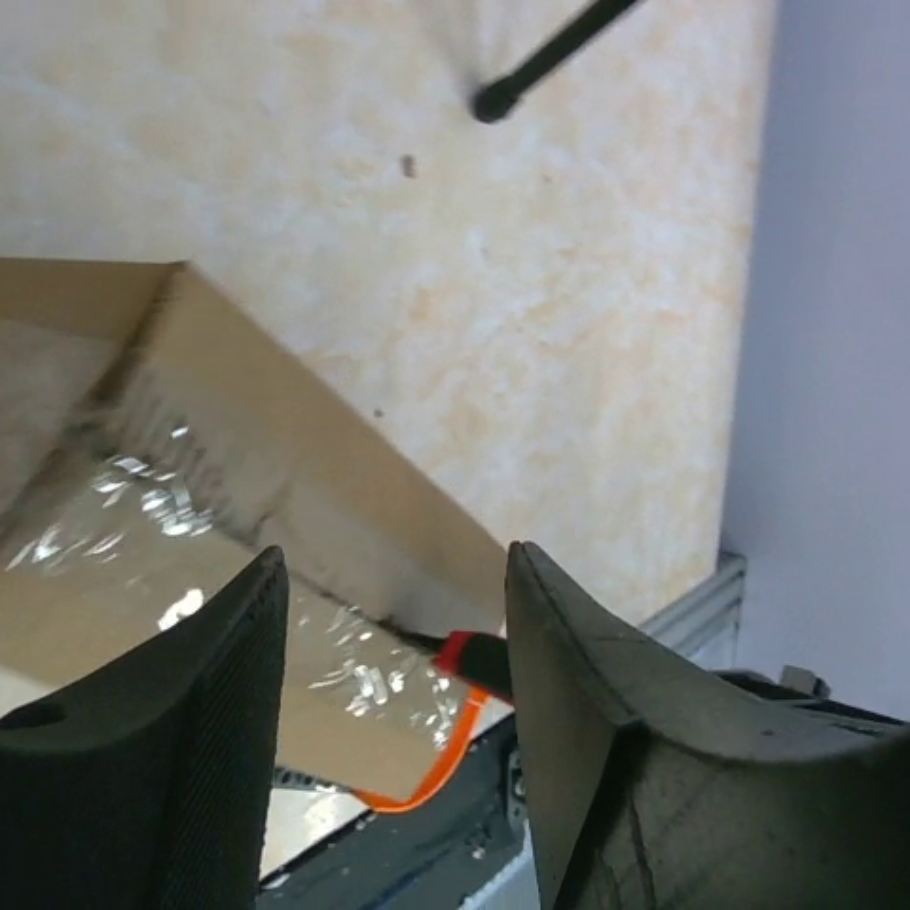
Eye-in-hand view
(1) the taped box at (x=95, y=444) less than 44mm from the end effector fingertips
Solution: Nope.
